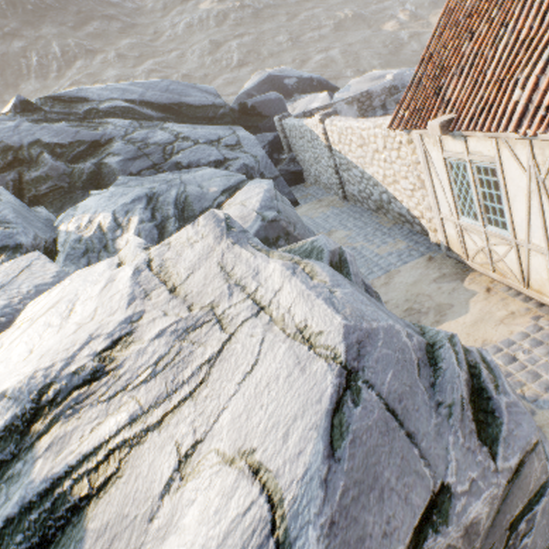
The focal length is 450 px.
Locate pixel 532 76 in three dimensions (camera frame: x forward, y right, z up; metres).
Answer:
(6.04, 3.77, 2.88)

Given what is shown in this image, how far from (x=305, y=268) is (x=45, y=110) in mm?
18736

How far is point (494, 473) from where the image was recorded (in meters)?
2.90

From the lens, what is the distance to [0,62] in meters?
74.6

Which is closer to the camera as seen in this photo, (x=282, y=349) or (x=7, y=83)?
(x=282, y=349)

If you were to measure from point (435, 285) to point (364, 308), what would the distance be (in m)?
6.01

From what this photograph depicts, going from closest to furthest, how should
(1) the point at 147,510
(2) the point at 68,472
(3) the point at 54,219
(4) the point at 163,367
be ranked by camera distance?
(1) the point at 147,510, (2) the point at 68,472, (4) the point at 163,367, (3) the point at 54,219

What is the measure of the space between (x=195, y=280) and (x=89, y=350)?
3.61ft

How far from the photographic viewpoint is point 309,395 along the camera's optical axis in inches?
116

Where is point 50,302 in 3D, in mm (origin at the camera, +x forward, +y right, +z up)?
(5514, -2584, -289)

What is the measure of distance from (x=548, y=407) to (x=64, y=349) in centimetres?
550

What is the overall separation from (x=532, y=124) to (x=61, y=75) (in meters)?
84.7

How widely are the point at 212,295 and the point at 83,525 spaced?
1862 mm

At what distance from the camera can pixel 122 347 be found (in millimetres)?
4083

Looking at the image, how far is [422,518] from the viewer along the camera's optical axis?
266 centimetres

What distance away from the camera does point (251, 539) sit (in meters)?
2.52

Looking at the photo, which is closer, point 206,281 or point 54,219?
point 206,281

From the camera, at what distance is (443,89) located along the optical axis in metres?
8.02

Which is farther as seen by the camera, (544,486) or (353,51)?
(353,51)

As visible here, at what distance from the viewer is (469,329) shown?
741 centimetres

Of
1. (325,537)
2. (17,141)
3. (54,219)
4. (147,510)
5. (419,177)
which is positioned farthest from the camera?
(17,141)

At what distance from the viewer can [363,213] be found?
14221 mm

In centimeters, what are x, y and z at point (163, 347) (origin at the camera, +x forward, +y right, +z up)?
(393, -91, -58)
